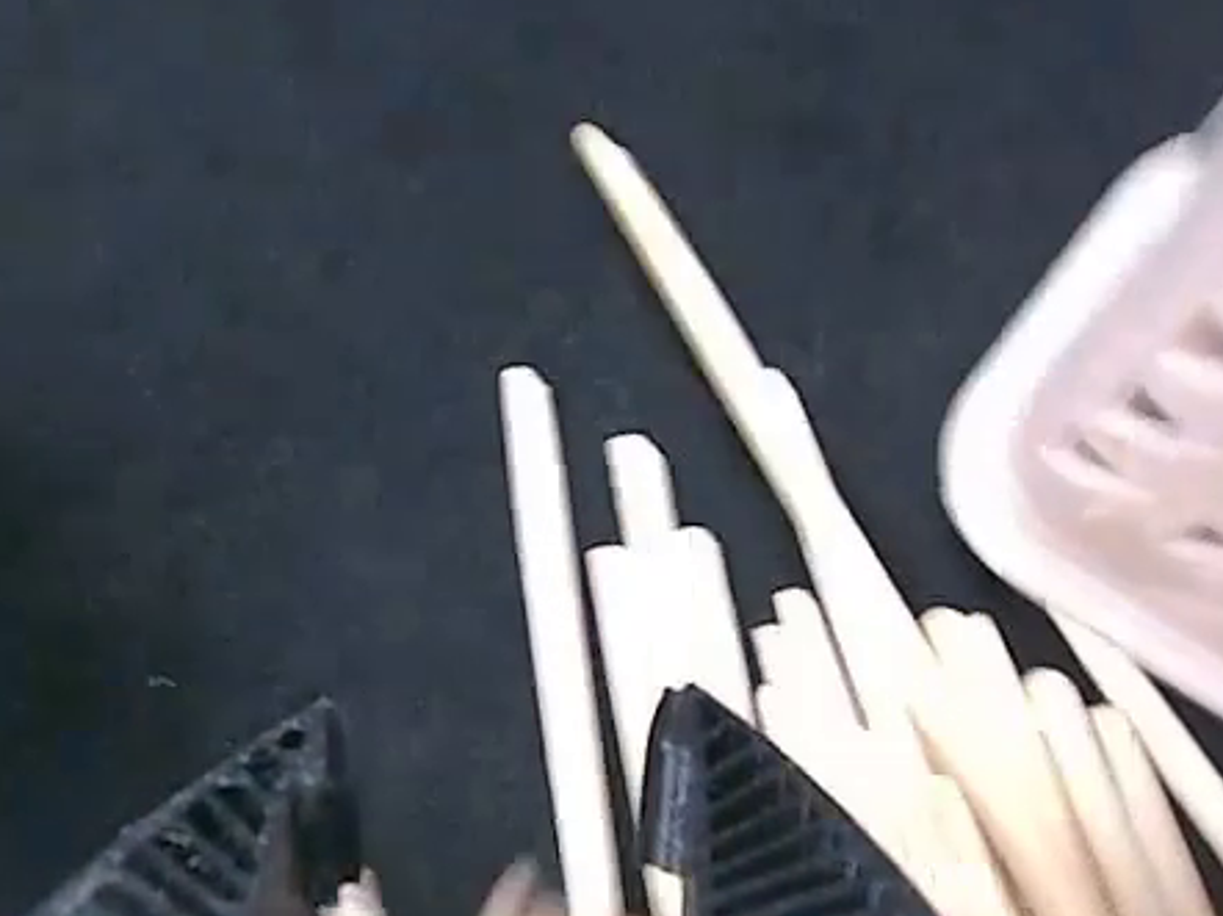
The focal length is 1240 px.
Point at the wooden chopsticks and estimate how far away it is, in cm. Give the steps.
Pixel: (679, 601)
Opposite edges: (595, 631), (731, 605)
Size in pixels = sqrt((731 - 595)**2 + (631 - 605)**2) = 138 px
Physical size ~ 2.0 cm
Distance = focal length * physical size / size in pixels = 1240 * 2.0 / 138 = 18.0 cm
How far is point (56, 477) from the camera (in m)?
0.206
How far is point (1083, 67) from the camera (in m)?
0.192
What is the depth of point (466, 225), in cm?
20.2
